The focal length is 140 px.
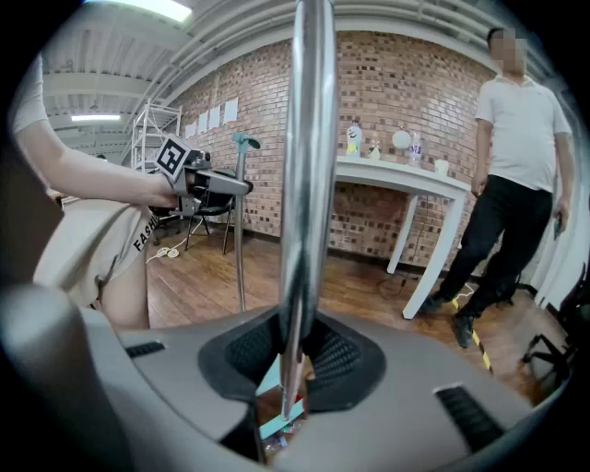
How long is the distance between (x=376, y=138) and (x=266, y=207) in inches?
45.94

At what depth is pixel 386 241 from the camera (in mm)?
1084

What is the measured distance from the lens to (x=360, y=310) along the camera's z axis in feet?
2.332

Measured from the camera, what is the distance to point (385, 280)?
96.9cm

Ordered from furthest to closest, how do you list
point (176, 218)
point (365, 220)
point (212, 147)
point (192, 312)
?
point (176, 218) → point (212, 147) → point (365, 220) → point (192, 312)

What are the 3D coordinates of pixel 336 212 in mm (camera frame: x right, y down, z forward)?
(380, -183, 1189)

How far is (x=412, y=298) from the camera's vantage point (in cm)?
60.0

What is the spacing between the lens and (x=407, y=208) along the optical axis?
0.905m

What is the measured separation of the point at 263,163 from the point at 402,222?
141.7cm

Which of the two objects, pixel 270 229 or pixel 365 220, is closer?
pixel 365 220

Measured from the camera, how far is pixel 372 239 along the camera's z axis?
1.129 m

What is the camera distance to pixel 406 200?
93.0 cm

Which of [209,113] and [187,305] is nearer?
[187,305]

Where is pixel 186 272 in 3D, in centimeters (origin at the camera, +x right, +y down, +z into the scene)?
(-82.4, 30.5, 90.0)

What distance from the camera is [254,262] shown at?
3.783ft

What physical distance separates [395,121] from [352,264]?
4.204 feet

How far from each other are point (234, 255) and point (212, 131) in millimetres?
1662
